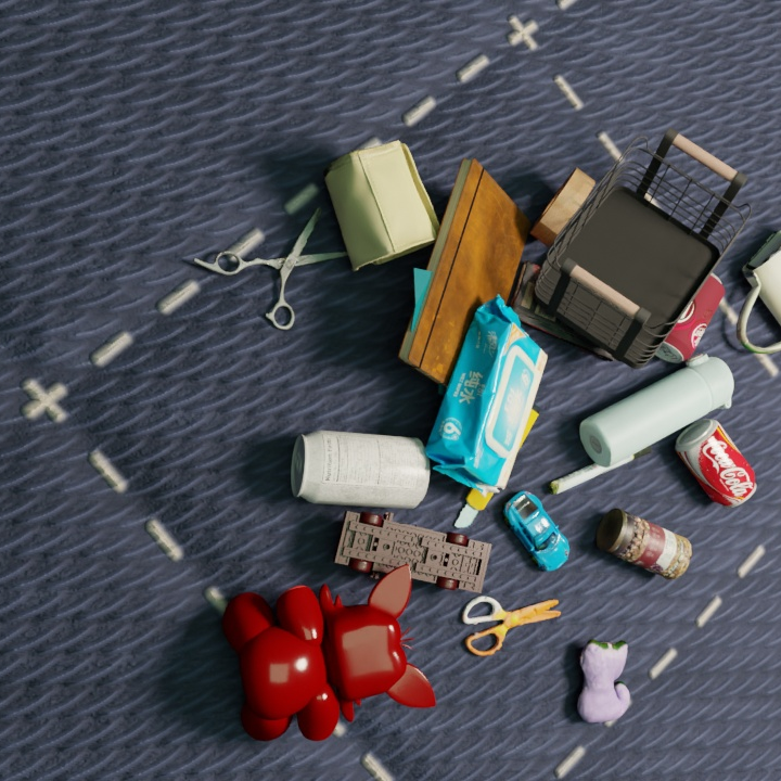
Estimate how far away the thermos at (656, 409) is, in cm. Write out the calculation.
Opposite edges: (583, 448), (732, 371)
True size across the line of sight ≈ 20.6 cm
Apparent size = √((732 - 583)² + (448 - 371)²) = 168 px
Focal length ≈ 1000 px
Depth = focal length × true size / apparent size = 1000 × 20.6 / 168 = 122.6 cm
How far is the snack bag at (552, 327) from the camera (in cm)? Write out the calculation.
Opposite edges: (524, 261), (602, 358)
True size across the line of sight ≈ 15.2 cm
Apparent size = √((602 - 524)² + (358 - 261)²) = 124 px
Depth = focal length × true size / apparent size = 1000 × 15.2 / 124 = 122.6 cm
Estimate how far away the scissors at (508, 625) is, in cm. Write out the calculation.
Opposite edges: (468, 652), (558, 599)
True size across the line of sight ≈ 12.2 cm
Apparent size = √((558 - 468)² + (652 - 599)²) = 104 px
Depth = focal length × true size / apparent size = 1000 × 12.2 / 104 = 117.3 cm
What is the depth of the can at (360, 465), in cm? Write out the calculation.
Opposite edges: (291, 465), (430, 474)
True size across the line of sight ≈ 15.0 cm
Apparent size = √((430 - 291)² + (474 - 465)²) = 139 px
Depth = focal length × true size / apparent size = 1000 × 15.0 / 139 = 107.9 cm
